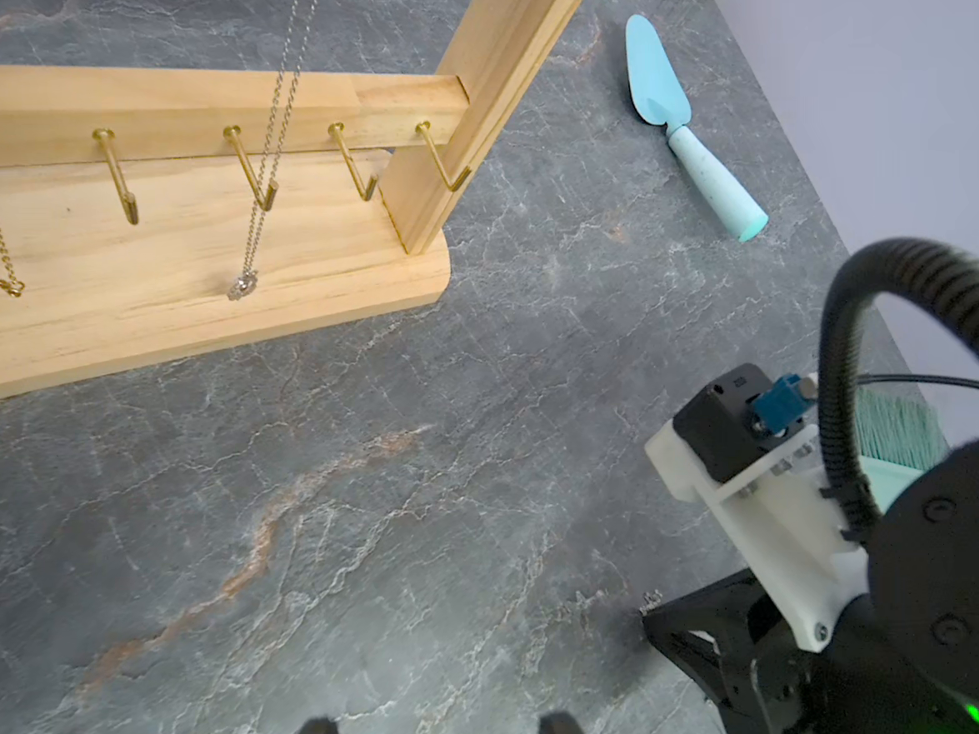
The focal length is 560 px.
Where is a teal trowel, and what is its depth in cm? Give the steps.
Pixel: (657, 91)
Opposite edges: (626, 37), (748, 239)
Apparent size = sqrt((748 - 626)^2 + (239 - 37)^2) = 236 px
True size: about 18.6 cm
Distance from the camera = focal length * true size / apparent size = 560 * 18.6 / 236 = 44.1 cm
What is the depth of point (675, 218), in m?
0.441
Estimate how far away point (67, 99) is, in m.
0.162
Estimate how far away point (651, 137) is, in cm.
46.4
